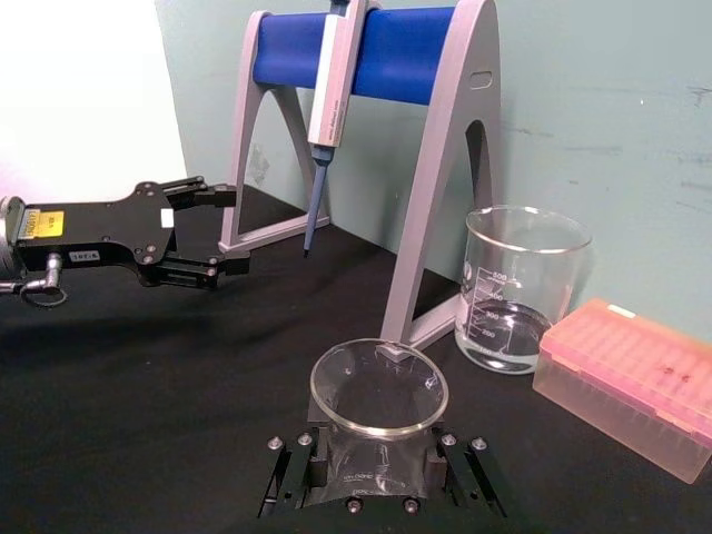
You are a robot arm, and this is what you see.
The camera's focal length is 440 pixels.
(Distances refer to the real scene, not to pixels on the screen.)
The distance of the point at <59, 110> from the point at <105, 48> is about 154 millimetres.
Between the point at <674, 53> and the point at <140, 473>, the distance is 448 millimetres.
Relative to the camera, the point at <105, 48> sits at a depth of 866 millimetres.
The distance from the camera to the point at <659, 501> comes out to 265 millimetres.
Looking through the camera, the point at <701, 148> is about 297 millimetres away.
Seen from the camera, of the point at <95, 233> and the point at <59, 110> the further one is the point at <59, 110>.
